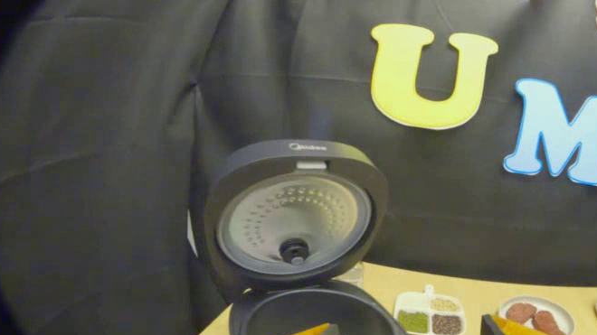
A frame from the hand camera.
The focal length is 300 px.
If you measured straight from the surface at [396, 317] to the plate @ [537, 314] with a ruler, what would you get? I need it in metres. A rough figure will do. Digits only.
0.38
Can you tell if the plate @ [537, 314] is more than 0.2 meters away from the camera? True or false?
true
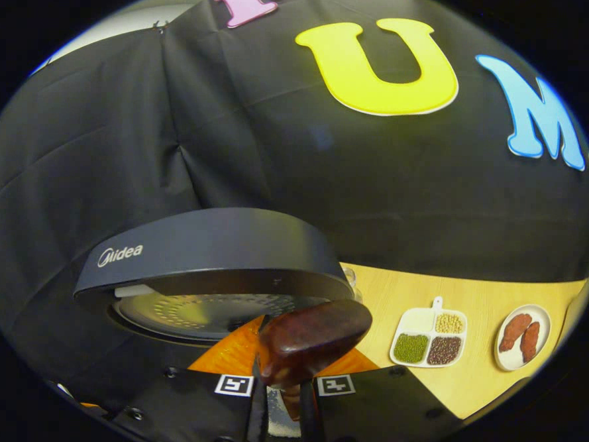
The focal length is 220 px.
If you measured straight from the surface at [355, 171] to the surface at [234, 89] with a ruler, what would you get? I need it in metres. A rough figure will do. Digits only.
0.45
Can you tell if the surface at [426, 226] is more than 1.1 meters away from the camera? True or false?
false
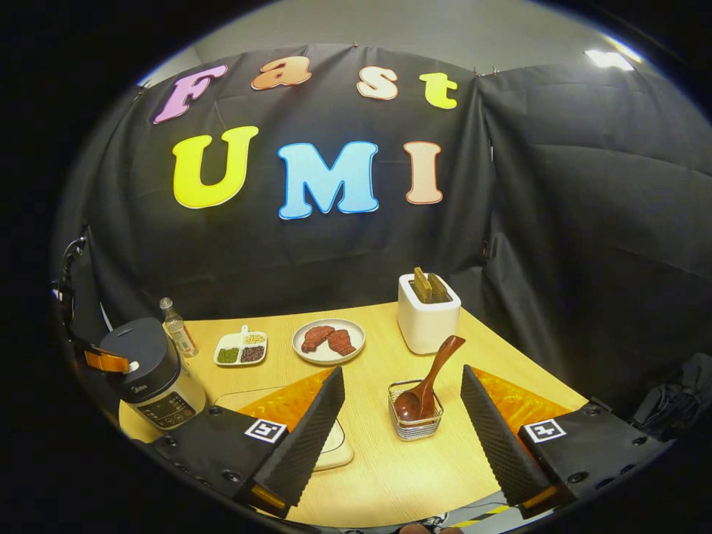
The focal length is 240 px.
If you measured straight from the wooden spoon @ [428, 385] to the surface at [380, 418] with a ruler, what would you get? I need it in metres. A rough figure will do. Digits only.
0.14
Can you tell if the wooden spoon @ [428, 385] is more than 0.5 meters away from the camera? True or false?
false
